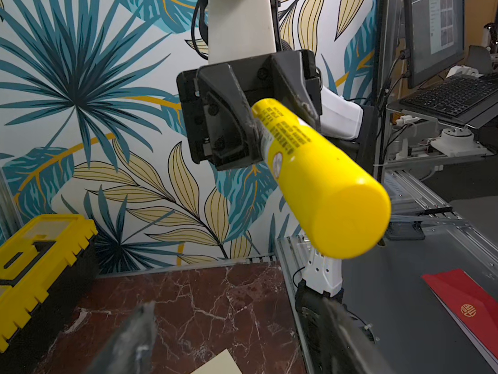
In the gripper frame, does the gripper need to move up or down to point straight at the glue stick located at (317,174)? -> up
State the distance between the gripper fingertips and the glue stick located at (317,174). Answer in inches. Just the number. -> 1.9
